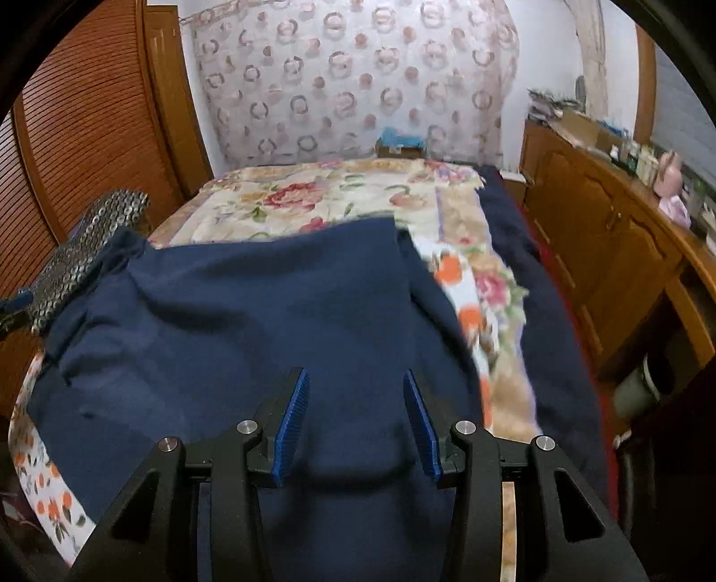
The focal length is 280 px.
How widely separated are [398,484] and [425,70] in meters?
1.940

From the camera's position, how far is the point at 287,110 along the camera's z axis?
1.505 m

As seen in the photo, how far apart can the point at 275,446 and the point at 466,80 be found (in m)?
1.984

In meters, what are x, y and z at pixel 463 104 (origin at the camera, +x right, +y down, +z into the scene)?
(0.683, -1.283, 1.350)

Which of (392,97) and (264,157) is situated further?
(264,157)

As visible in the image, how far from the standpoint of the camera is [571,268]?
1.127 metres

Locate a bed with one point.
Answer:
[313, 197]

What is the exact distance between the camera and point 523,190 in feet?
5.013

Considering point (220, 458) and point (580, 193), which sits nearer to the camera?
point (220, 458)

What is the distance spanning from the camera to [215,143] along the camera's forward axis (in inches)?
65.78

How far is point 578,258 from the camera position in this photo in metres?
1.062

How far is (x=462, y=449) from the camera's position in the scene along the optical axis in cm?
7.0

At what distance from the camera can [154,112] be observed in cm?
72.4

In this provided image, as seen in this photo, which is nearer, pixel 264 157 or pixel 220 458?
pixel 220 458

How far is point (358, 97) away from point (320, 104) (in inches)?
9.77

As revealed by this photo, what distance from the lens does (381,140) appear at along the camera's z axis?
1608 mm

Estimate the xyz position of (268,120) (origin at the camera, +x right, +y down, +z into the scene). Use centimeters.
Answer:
(-59.6, -127.9, 155.6)

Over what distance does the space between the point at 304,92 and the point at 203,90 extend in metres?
0.778
